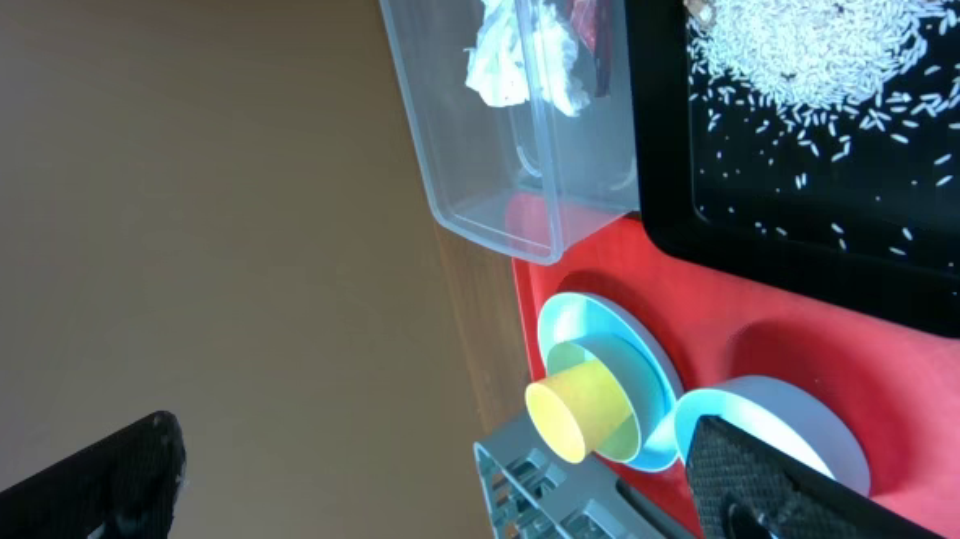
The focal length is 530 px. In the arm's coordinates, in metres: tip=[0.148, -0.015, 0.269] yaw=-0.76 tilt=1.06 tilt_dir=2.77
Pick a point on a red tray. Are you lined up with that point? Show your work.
Red tray: pixel (735, 327)
Spot straight below the gripper: right of the picture
Gap right in the picture ≈ -0.047 m
Gap up in the picture ≈ -0.205 m
Picture right, in the arm's axes = (cos(yaw), sin(yaw)) = (cos(-0.76), sin(-0.76)) = (0.725, -0.689)
Picture up, in the arm's axes = (-sin(yaw), cos(yaw)) = (0.689, 0.725)
Move = gap right · picture right + gap up · picture up = -0.047 · (0.725, -0.689) + (-0.205) · (0.689, 0.725) = (-0.175, -0.116) m
Goal = tip + move = (0.148, -0.015) + (-0.175, -0.116) = (-0.027, -0.131) m
Distance to move = √((-0.175)² + (-0.116)²) = 0.210 m
Lined up (within 0.02 m)? 0.210 ≥ 0.02, so no
